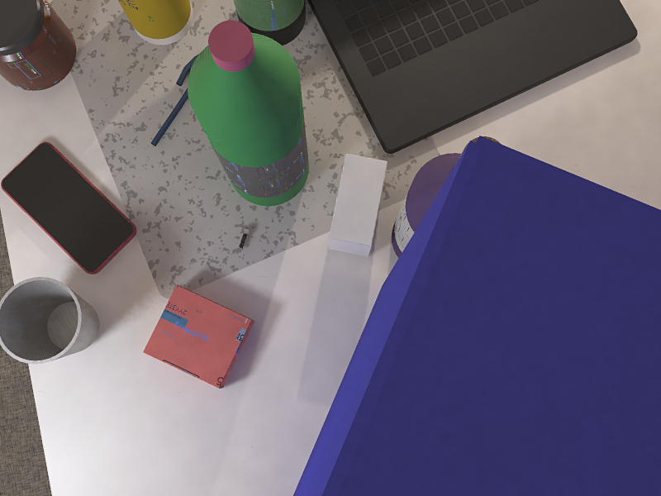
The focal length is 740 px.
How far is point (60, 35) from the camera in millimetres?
772

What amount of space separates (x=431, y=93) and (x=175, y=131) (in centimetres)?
28.3

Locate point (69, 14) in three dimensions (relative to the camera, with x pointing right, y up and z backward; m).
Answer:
(-0.294, 0.263, -0.833)

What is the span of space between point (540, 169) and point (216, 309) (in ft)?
1.676

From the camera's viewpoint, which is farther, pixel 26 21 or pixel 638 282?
pixel 26 21

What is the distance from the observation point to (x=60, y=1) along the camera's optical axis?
0.835 meters

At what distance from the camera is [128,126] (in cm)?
81.1

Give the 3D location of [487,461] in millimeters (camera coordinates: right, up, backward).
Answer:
(57, -78, -271)

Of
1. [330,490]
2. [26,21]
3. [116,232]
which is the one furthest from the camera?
[116,232]

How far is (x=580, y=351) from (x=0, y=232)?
4.801 ft

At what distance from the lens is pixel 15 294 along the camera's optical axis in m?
0.697

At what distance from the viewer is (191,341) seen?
0.745m

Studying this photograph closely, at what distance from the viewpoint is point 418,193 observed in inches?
23.42

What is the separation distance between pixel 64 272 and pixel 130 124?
0.576 ft

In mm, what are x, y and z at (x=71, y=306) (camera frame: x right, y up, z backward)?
(-272, -61, -775)

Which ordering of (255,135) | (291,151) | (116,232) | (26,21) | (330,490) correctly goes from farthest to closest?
(116,232)
(26,21)
(291,151)
(255,135)
(330,490)

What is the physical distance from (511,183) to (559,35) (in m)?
0.597

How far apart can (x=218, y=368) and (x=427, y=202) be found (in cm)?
29.1

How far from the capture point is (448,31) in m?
0.816

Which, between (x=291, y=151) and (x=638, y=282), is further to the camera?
(x=291, y=151)

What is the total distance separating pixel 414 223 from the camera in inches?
24.38

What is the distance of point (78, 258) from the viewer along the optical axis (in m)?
0.779
